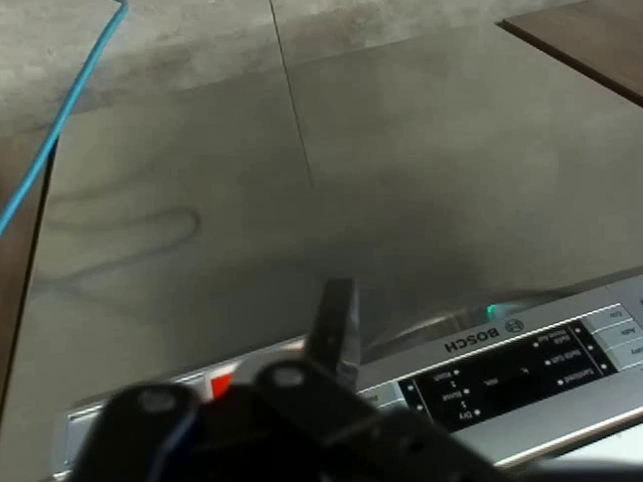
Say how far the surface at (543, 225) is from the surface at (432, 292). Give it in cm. Close to 11.4 cm.
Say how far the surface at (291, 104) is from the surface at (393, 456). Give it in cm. Close to 77.9 cm.
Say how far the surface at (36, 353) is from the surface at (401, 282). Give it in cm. Close to 26.4 cm.
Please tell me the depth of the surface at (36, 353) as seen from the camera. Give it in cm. Close to 55.4 cm.
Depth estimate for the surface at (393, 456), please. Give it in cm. Roughly 9.0 cm.
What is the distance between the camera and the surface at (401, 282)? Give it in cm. 53.5 cm.
